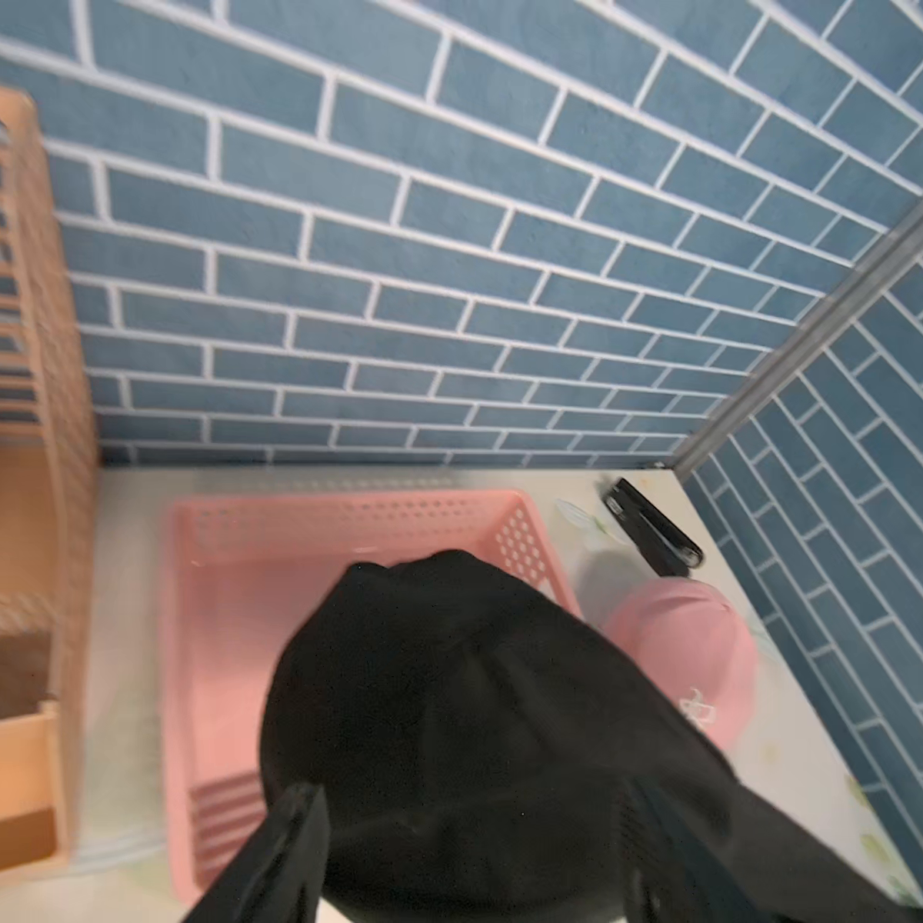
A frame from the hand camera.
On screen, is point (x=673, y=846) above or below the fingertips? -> below
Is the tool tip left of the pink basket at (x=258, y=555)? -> nope
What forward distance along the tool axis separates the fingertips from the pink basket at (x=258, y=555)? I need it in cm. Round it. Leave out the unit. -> 34
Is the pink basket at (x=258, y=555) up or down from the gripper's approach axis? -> down
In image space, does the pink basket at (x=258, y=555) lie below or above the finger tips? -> above
